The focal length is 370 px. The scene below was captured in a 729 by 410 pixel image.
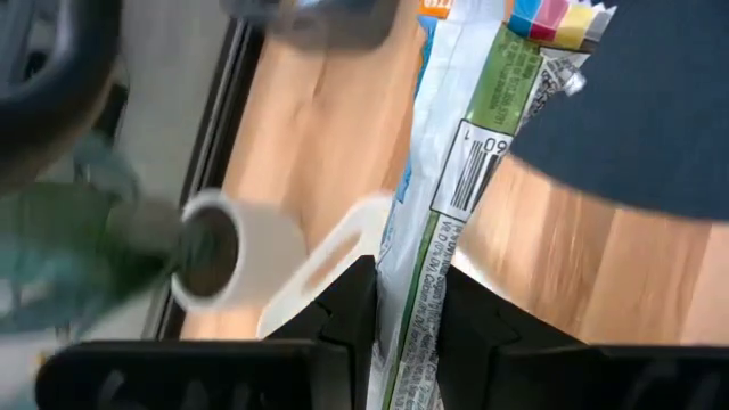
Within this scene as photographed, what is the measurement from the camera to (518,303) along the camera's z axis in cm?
24.1

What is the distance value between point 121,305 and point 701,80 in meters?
0.358

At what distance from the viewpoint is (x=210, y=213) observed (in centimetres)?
30.3

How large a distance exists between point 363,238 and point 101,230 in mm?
148

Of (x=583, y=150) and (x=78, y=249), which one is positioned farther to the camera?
(x=583, y=150)

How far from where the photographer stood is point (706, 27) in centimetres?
21.1

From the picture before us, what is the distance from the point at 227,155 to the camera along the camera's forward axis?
0.409 metres

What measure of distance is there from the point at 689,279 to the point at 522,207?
0.313 feet

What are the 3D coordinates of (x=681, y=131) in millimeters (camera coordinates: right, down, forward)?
(181, -45, 210)

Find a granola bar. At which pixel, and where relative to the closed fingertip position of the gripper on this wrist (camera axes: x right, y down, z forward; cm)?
(463,181), offset (0.9, -2.4, -3.7)

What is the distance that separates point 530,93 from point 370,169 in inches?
9.77

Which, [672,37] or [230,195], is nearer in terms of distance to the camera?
[672,37]

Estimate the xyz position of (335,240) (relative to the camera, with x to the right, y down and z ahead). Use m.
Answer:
(-0.020, 0.020, 0.235)

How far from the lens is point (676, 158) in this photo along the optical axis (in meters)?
0.210

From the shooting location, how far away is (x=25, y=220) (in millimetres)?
153

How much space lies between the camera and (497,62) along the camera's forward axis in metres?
0.068

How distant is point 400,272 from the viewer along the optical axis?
0.267ft

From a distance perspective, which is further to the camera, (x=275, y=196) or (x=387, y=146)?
(x=275, y=196)
